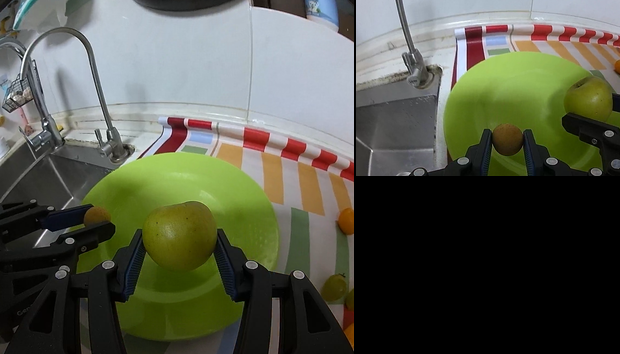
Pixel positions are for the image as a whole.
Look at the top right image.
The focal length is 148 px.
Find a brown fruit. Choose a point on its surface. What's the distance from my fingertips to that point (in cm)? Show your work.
Where the fingertips would meet: pixel (506, 134), depth ≈ 13.1 cm
Brown fruit: pixel (508, 139), depth ≈ 10.8 cm
Forward = object depth - fingertip depth = 10.8 - 13.1 = -2.3 cm
Right of the fingertips ≈ 0.1 cm
Down from the fingertips ≈ -0.2 cm
Distance = √(forward² + right² + down²) = √((-2.3)² + 0.1² + (-0.2)²) = 2.3 cm
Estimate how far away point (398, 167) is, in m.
0.289
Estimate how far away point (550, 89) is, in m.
0.199
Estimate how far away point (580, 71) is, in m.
0.211
